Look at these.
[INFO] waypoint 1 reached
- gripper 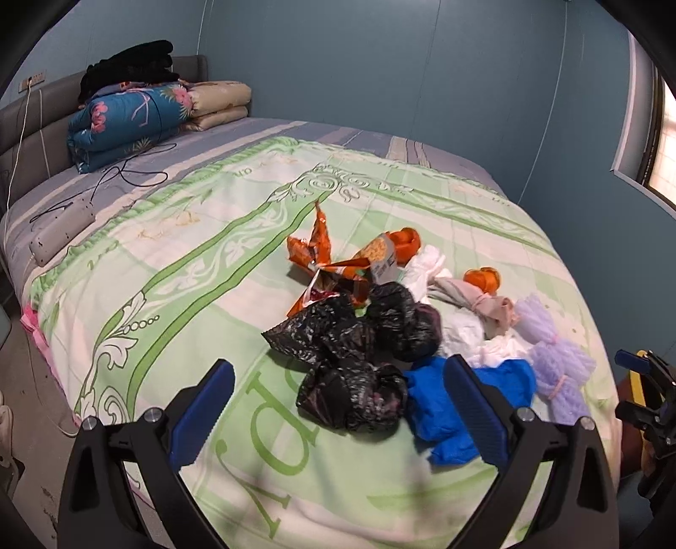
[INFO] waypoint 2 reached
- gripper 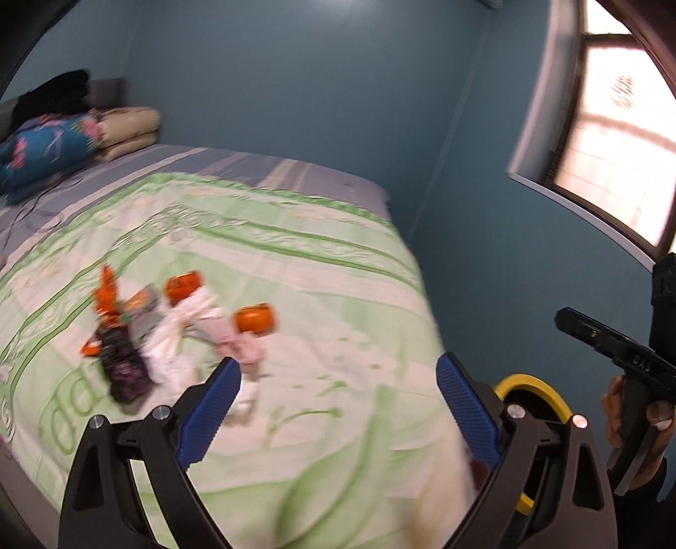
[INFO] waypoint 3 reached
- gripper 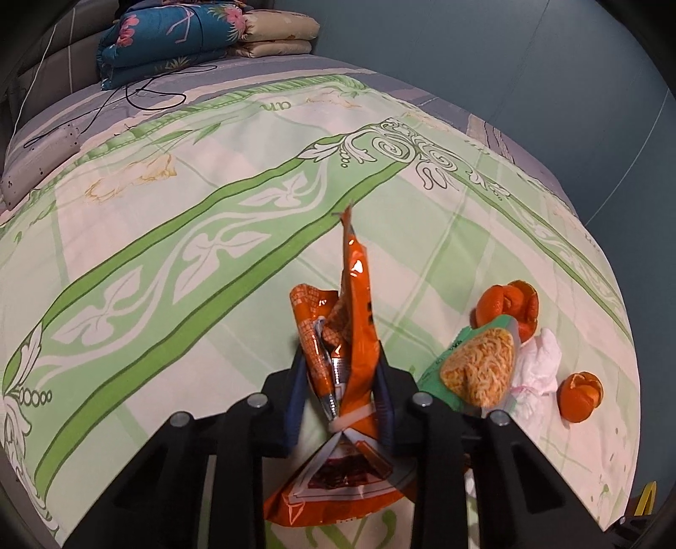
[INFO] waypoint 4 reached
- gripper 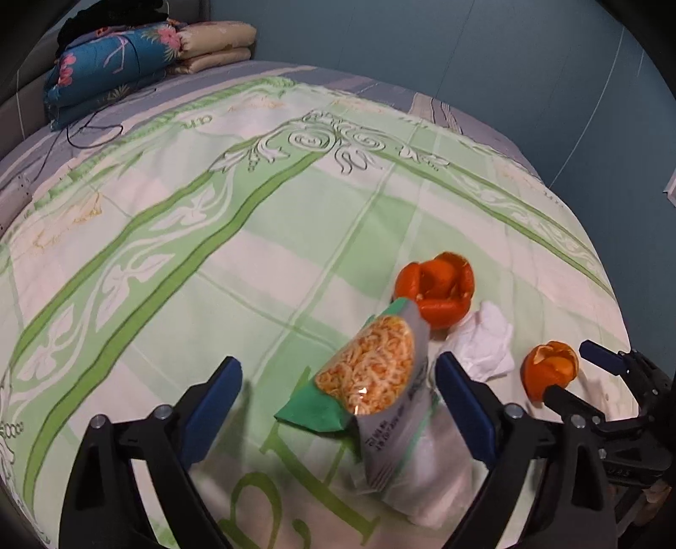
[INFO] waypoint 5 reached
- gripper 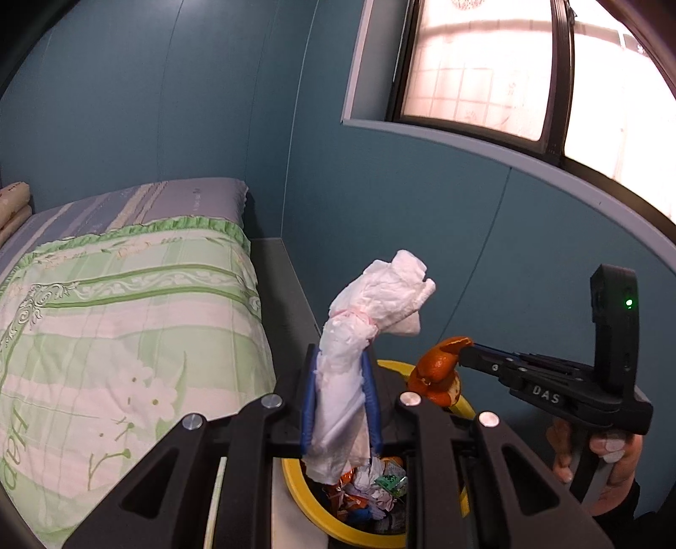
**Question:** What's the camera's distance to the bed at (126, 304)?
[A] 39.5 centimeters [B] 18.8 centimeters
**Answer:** [A]

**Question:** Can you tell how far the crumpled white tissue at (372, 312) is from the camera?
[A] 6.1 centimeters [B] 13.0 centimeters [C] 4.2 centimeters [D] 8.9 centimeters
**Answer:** [B]

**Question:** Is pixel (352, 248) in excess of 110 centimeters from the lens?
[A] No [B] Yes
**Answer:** [A]

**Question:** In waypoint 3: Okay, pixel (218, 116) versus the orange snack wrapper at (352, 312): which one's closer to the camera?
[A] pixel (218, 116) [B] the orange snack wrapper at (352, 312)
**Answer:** [B]

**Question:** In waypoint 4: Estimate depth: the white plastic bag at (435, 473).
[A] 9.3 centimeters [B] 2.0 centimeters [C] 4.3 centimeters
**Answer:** [A]

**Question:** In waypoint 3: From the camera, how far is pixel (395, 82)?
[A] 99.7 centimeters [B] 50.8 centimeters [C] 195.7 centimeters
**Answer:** [A]

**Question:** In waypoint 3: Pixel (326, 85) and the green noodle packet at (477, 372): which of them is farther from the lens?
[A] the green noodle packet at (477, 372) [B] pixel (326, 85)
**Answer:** [B]

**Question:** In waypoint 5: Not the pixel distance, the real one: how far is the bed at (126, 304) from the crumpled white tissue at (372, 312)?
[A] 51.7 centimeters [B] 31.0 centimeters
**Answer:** [A]

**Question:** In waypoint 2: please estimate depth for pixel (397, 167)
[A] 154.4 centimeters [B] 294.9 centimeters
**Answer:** [A]

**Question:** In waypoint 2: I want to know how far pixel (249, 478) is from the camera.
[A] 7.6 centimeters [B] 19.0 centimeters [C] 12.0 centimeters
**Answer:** [B]

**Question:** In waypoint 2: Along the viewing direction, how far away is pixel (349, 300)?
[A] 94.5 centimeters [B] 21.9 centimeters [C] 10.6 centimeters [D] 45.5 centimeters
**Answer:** [D]

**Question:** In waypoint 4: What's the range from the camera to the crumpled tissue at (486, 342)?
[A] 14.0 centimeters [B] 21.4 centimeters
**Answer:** [A]

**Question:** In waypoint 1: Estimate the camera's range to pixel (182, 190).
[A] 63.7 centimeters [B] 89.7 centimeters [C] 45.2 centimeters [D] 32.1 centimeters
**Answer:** [C]

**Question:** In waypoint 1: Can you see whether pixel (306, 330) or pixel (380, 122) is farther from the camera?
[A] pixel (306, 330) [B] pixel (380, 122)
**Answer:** [B]

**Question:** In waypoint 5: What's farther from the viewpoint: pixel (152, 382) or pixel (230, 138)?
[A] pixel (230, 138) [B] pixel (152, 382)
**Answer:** [A]

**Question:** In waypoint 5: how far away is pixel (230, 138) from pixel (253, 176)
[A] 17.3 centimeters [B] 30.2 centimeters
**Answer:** [B]

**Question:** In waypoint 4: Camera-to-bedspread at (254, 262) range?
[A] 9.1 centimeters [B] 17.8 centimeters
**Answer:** [B]

